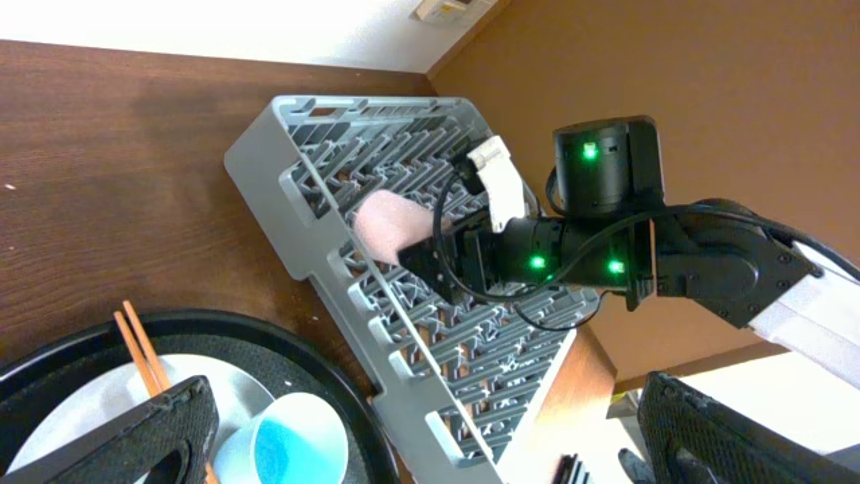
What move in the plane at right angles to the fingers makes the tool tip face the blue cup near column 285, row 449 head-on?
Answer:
Relative to where the gripper currently aims, the blue cup near column 285, row 449 lies 4.7 inches to the left and 9.3 inches down.
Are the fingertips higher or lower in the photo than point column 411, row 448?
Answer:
The fingertips are higher in the photo.
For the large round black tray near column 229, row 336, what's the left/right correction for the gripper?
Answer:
The lateral offset of the large round black tray near column 229, row 336 from the gripper fingertips is 7.2 inches to the left.
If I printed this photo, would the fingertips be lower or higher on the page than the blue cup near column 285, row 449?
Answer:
The fingertips are higher in the photo.
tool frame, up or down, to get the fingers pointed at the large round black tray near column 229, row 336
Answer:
In the gripper's own frame, the vertical direction toward the large round black tray near column 229, row 336 is down.
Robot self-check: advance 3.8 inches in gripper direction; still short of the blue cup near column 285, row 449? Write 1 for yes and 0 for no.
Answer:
1
